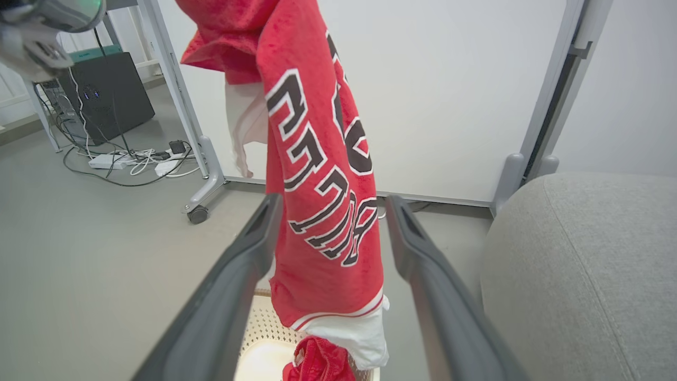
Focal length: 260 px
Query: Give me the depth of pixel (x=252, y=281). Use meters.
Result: Roughly 0.076 meters from the viewpoint.
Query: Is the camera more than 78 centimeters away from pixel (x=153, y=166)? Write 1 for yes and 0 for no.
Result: 1
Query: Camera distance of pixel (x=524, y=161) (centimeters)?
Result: That's 64.7 centimeters.
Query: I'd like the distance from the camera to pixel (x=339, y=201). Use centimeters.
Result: The depth is 15.7 centimeters.
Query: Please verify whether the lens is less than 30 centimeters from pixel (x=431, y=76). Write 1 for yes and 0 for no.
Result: 0
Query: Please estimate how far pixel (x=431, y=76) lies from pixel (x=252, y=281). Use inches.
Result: Best guess: 25.3 inches.
